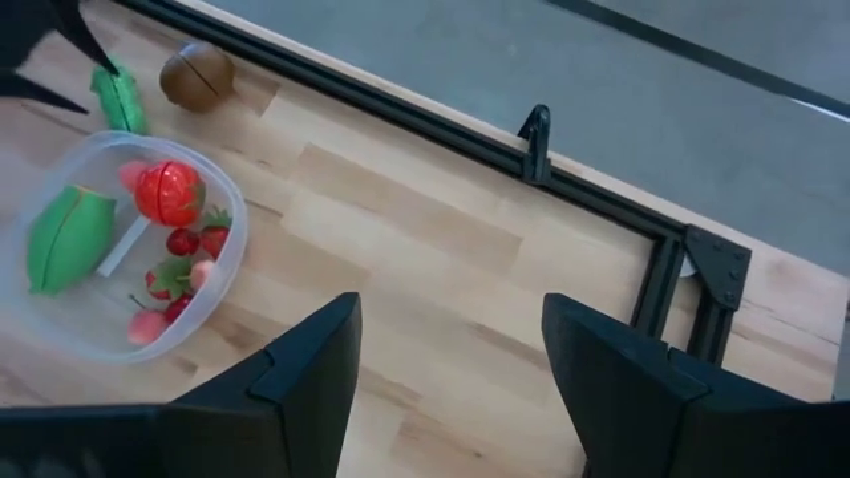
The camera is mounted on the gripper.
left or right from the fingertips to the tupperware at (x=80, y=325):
left
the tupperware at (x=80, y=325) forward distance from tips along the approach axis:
20.9 centimetres
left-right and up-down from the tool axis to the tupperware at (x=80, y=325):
left: 29.5 centimetres, down: 13.5 centimetres
